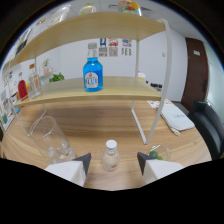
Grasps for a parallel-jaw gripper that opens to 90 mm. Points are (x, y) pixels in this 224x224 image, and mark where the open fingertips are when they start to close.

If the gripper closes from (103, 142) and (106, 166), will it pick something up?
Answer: Yes

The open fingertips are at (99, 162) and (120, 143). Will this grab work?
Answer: Yes

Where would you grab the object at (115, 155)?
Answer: [[100, 145], [120, 162]]

